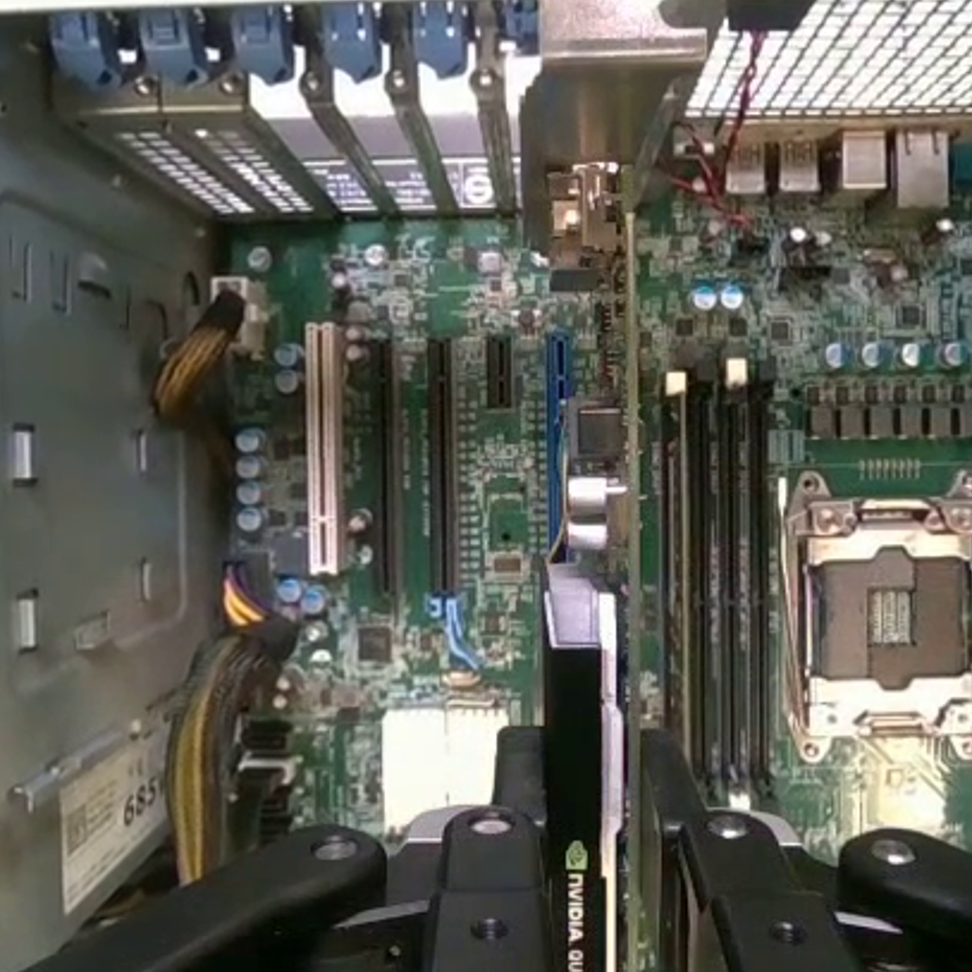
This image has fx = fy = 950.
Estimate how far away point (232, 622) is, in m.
0.303
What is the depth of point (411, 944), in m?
0.104
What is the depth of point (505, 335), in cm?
32.9
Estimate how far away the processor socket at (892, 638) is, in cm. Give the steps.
Actual size ≈ 8.2 cm
Endpoints: (891, 501), (894, 735)
Size in the image = √((894 - 891)² + (735 - 501)²) = 234 px
Depth = focal length × actual size / size in the image = 950 × 8.2 / 234 = 33.3 cm
